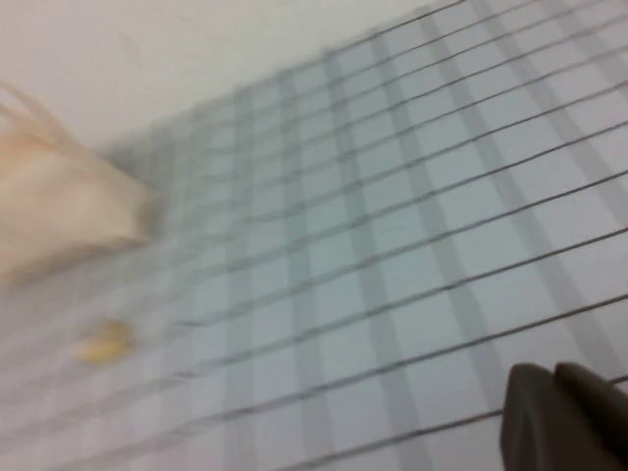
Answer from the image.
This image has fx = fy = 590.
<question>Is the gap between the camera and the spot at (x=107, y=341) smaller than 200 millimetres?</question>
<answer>no</answer>
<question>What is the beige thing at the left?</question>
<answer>Apparently a bag, but it's blurry</answer>
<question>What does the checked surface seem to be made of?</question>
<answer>Fabric, like a cloth</answer>
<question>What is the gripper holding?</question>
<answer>Nothing visible</answer>
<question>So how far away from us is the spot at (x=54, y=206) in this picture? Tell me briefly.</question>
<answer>The camera is 518 millimetres from the spot at (x=54, y=206).</answer>
